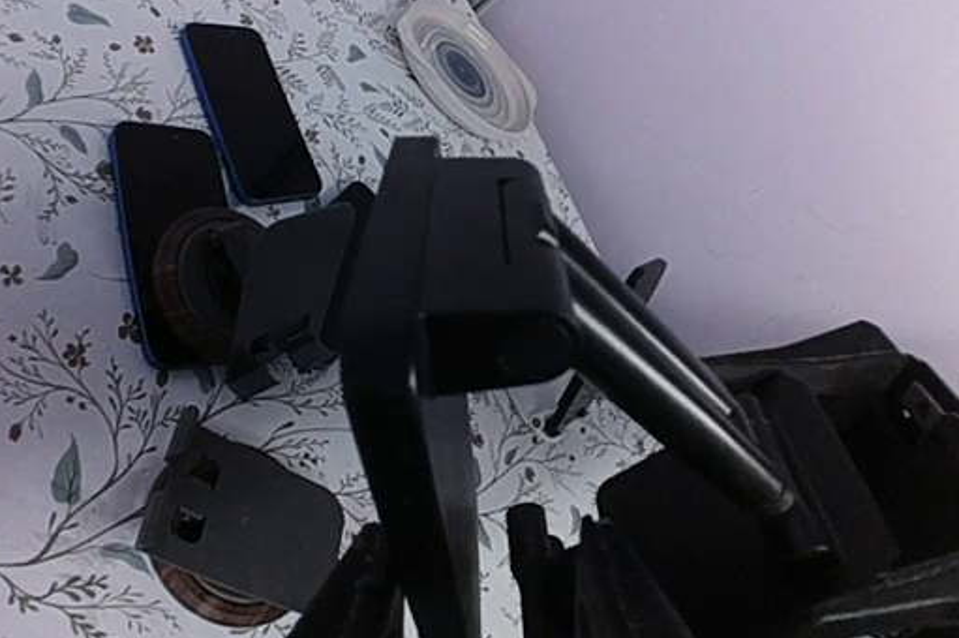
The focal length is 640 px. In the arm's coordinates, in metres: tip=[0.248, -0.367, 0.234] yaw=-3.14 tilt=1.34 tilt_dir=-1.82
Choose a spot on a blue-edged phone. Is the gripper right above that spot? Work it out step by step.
Blue-edged phone: pixel (166, 167)
Where the gripper would land: (98, 606)
Offset right in the image ≈ -0.048 m, after correcting for the viewing angle (in raw pixels, the point is right of the landing spot)
Offset up in the image ≈ 0.231 m
Image right, in the arm's axes = (cos(yaw), sin(yaw)) = (cos(-3.14), sin(-3.14)) = (-1.000, -0.002)
Image up, in the arm's axes = (-sin(yaw), cos(yaw)) = (0.002, -1.000)
Move = offset right × image right + offset up × image up = -0.048 × (-1.000, -0.002) + 0.231 × (0.002, -1.000) = (0.048, -0.231) m
Target = tip + move = (0.248, -0.367) + (0.048, -0.231) = (0.296, -0.598) m
Length of the move = √(0.048² + (-0.231)²) = 0.236 m
Lined up (within 0.02 m)? 0.236 ≥ 0.02, so no
